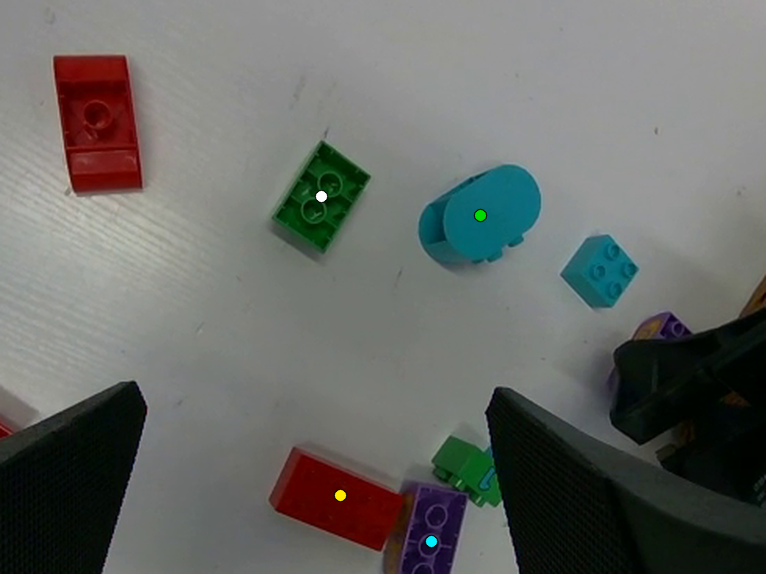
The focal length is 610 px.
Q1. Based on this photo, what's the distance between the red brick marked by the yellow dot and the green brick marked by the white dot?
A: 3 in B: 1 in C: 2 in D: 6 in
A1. D

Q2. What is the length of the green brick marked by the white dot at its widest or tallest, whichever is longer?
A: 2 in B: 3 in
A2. A

